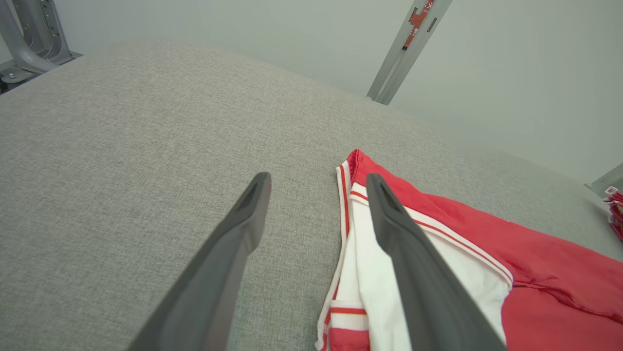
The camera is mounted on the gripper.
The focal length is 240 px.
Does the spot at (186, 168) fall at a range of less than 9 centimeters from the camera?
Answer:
no
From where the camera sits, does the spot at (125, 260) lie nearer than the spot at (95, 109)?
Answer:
yes
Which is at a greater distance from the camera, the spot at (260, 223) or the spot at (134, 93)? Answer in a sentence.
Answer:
I think the spot at (134, 93).
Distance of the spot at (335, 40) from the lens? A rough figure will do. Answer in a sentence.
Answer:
It's roughly 66 centimeters from the lens.
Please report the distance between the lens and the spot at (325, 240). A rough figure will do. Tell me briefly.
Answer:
Approximately 20 centimeters.
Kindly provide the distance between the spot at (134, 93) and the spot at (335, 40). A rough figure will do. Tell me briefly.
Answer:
Roughly 55 centimeters.
